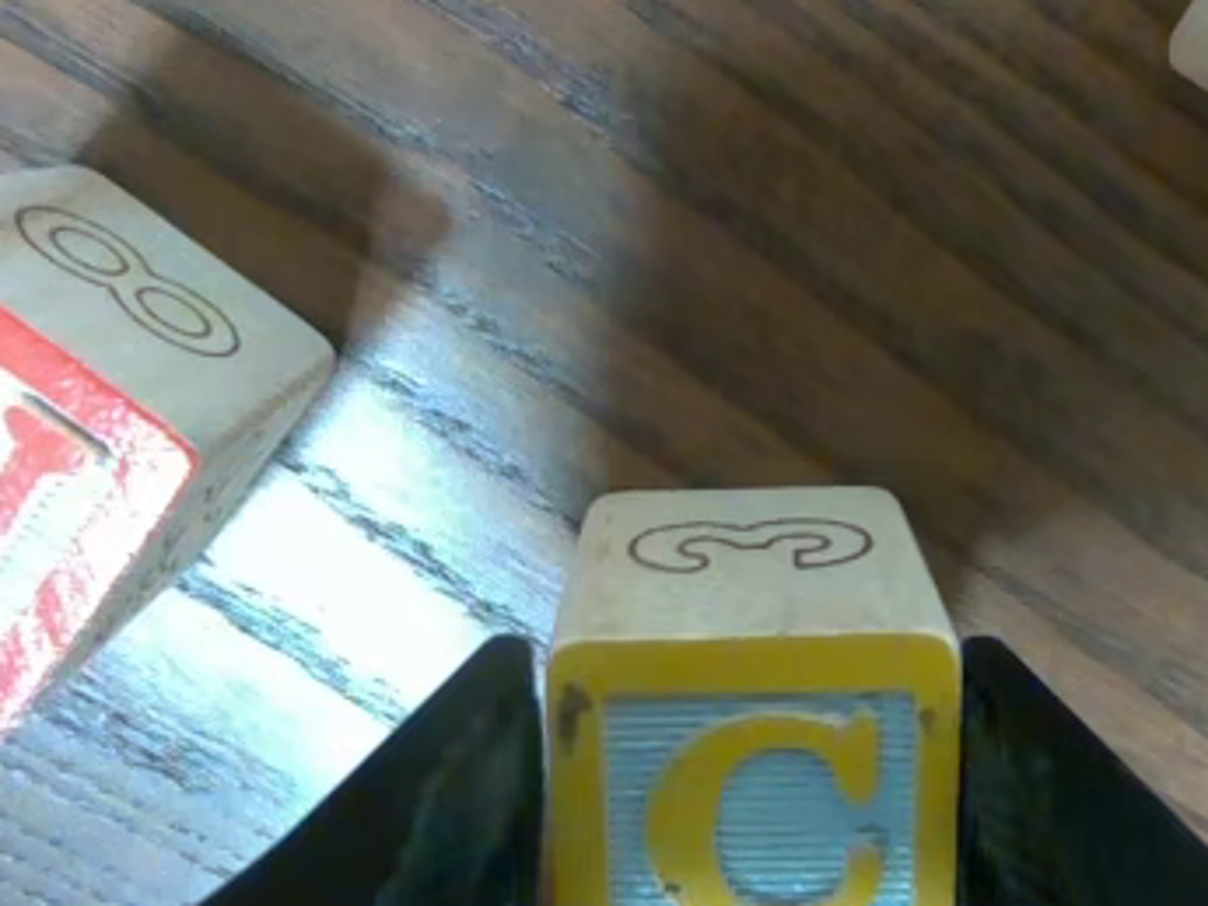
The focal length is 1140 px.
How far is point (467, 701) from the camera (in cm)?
8.2
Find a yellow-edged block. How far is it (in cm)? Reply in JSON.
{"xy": [758, 662], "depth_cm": 7.7}
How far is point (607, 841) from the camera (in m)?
0.078
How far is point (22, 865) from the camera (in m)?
0.116
